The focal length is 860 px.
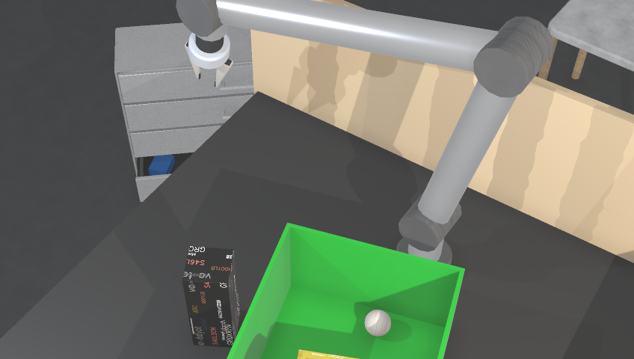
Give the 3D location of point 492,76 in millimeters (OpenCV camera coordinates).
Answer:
(235, -138, 1149)

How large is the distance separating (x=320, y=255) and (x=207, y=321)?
21.8 cm

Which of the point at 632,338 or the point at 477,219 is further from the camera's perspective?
the point at 477,219

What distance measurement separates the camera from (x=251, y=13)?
4.341 ft

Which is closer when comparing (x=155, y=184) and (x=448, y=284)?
(x=448, y=284)

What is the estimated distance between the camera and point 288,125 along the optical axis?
1.82 metres

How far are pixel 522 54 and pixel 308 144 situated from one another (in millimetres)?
736

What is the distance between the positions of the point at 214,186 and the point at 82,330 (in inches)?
15.35

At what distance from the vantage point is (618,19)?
2.61m

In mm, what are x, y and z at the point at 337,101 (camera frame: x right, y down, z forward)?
(42, -161, 1769)

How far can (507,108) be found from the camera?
1209 millimetres

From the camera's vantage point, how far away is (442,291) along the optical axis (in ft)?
4.65

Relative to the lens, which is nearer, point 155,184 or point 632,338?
point 632,338

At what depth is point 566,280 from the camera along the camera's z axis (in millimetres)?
1564

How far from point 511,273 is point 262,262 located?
0.46 m

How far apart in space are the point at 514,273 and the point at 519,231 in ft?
0.33

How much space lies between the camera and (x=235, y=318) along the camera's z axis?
144.7cm

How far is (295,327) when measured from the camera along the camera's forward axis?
148.4 cm

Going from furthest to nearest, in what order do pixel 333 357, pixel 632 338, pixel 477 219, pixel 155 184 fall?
pixel 155 184 → pixel 477 219 → pixel 632 338 → pixel 333 357

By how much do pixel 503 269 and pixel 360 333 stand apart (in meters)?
0.30

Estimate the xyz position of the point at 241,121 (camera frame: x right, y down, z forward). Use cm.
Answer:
(-16.0, -12.4, 183.0)

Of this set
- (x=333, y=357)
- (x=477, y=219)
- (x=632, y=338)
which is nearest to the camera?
(x=333, y=357)

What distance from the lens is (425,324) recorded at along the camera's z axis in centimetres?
149.1
